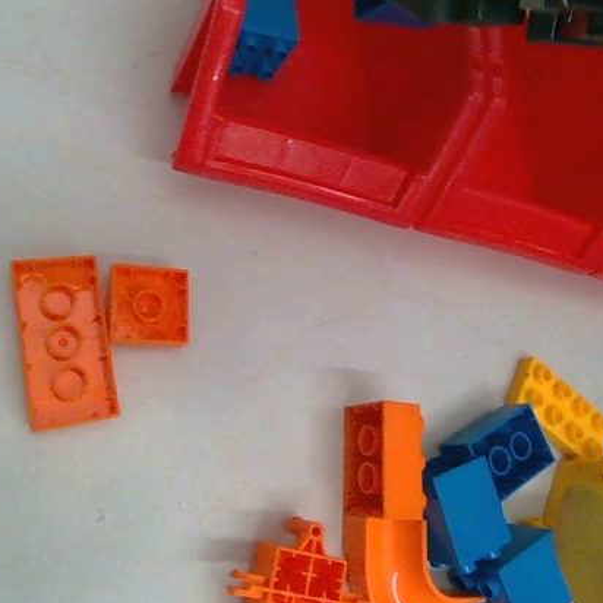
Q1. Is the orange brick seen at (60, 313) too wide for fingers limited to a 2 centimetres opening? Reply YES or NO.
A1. YES

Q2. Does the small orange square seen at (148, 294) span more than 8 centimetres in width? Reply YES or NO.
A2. NO

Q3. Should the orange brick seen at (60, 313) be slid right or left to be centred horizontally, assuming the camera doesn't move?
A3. Right

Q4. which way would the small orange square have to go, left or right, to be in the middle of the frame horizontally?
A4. Right

